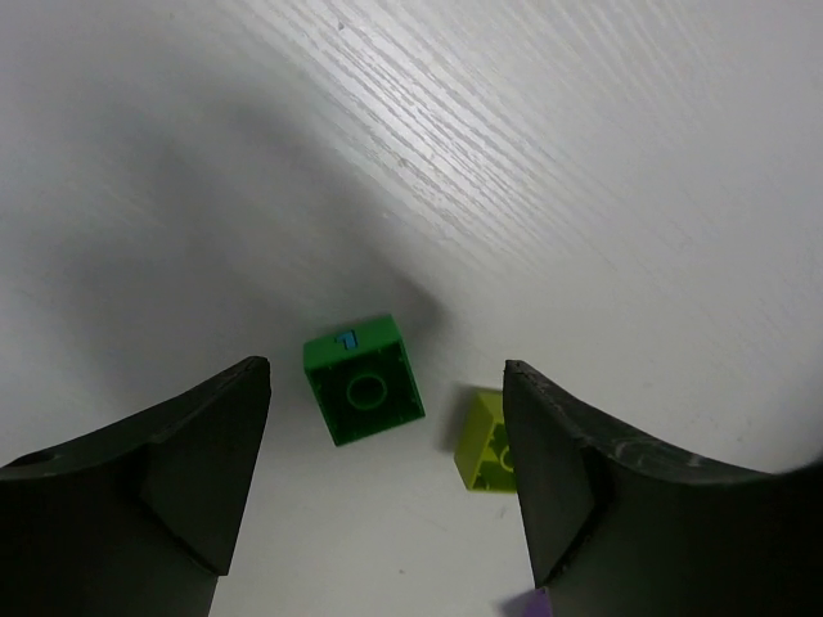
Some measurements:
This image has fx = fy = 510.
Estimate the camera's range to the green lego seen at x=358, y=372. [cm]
Somewhere near 15.8 centimetres.

